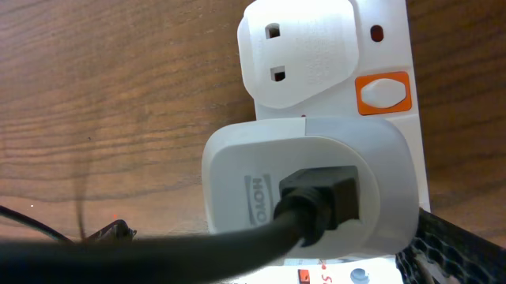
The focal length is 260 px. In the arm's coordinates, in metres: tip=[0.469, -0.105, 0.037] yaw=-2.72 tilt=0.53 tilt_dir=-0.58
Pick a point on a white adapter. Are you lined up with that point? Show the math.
White adapter: at (257, 151)
Spot straight below the gripper: (276, 205)
Error right in the picture ≈ 0.006 m, ignoring height (the point only appears left of the landing spot because of the viewpoint)
Error up in the picture ≈ 0.031 m
Picture right, in the arm's axes = (cos(yaw), sin(yaw)) = (cos(-2.72), sin(-2.72)) = (-0.912, -0.409)
Picture up, in the arm's axes = (-sin(yaw), cos(yaw)) = (0.409, -0.912)
Move = error right × picture right + error up × picture up = 0.006 × (-0.912, -0.409) + 0.031 × (0.409, -0.912) = (0.007, -0.031) m
Target = tip + move = (0.469, -0.105) + (0.007, -0.031) = (0.476, -0.136) m
Length of the move = √(0.007² + (-0.031)²) = 0.032 m
Lined up (within 0.02 m)? 0.032 ≥ 0.02, so no
